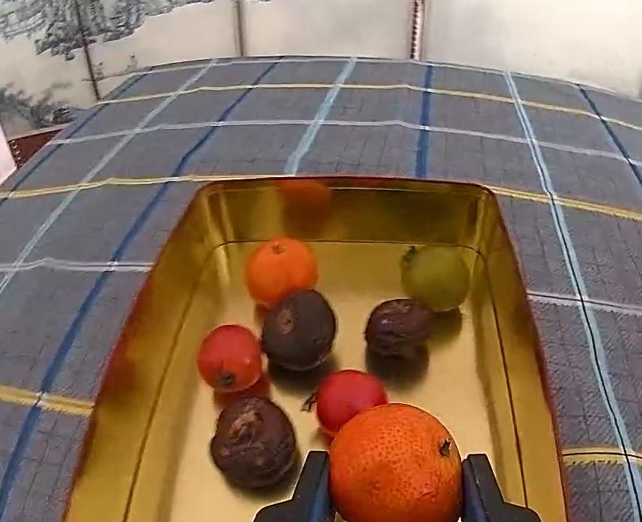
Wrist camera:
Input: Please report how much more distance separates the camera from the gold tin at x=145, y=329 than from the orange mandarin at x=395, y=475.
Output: 12.4 centimetres
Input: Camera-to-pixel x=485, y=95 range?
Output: 50.8 centimetres
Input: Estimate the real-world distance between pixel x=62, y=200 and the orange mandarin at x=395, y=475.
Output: 41.2 centimetres
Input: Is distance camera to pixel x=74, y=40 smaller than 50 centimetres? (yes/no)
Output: no
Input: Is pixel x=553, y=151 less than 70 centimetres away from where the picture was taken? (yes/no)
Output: yes
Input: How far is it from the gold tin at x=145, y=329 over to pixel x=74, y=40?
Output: 136.2 centimetres
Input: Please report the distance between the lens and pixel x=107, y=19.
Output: 113.0 centimetres
